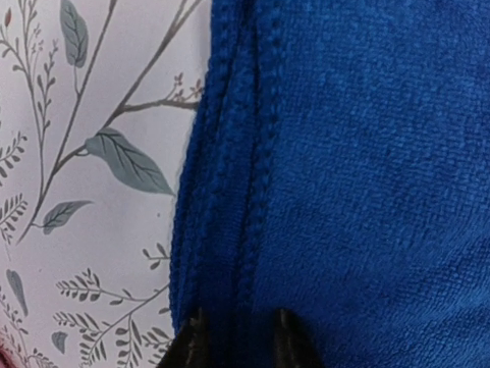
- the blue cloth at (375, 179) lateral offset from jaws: 29 mm to the right
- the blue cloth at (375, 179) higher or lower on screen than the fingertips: higher
